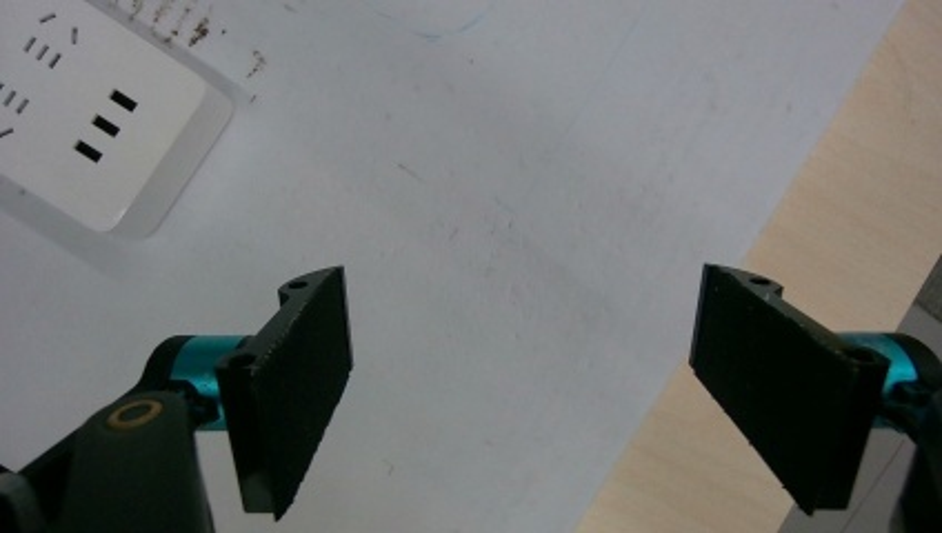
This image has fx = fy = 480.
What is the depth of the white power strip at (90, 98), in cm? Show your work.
True size ≈ 8.4 cm
Edges: (32, 191), (132, 34)
Size in the image = √((132 − 32)² + (191 − 34)²) = 186 px
Distance = focal length × true size / size in the image = 480 × 8.4 / 186 = 21.7 cm
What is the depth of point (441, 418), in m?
0.254
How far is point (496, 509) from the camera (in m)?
0.256
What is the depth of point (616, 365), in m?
0.261
